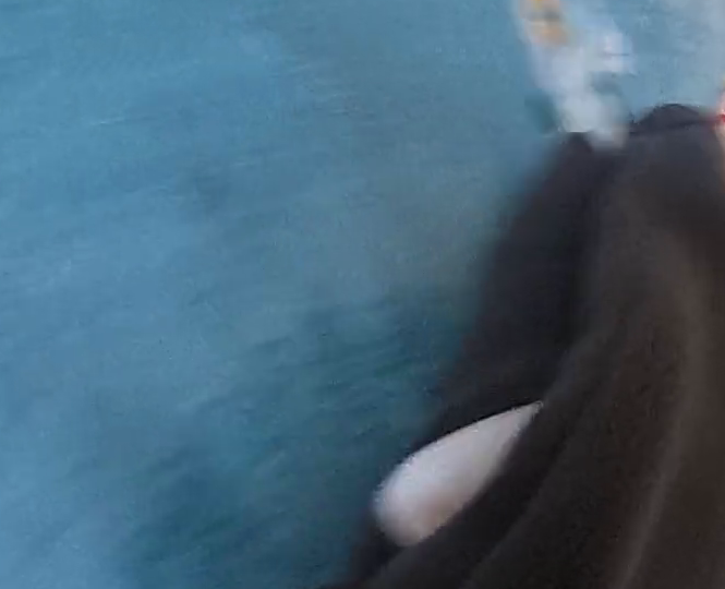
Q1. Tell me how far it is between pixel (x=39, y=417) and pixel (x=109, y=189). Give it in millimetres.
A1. 36 mm or so.

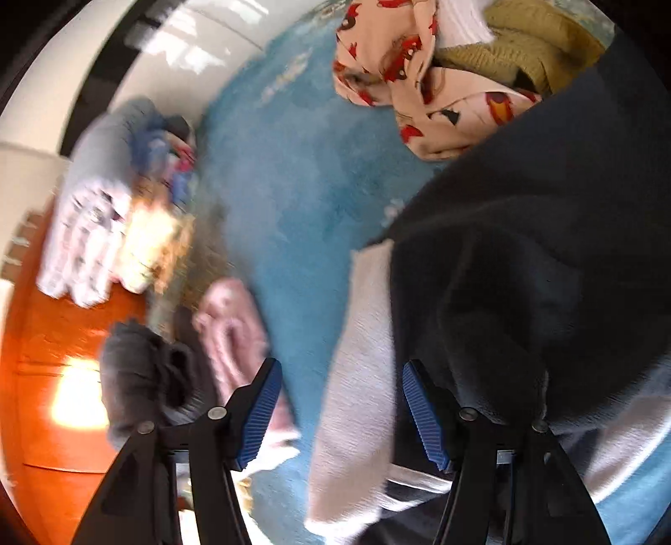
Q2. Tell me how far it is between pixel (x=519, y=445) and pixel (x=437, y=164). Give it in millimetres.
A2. 196 mm or so.

